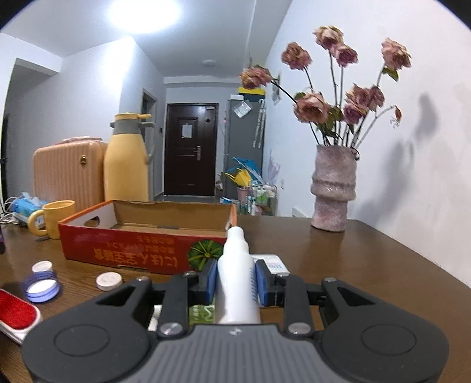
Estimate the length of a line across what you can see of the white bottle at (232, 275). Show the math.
Actual size ≈ 2.1 cm
Endpoints: (217, 275), (254, 275)
Size in the image = 254 - 217 = 37 px
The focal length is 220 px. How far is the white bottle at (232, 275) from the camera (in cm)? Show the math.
Depth = focal length · actual size / size in the image = 220 · 2.1 / 37 = 12.5 cm
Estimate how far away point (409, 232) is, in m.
0.480
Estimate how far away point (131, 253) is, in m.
0.318
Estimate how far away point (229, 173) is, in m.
3.033
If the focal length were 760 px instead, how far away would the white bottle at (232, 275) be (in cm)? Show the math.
Depth = focal length · actual size / size in the image = 760 · 2.1 / 37 = 43.1 cm
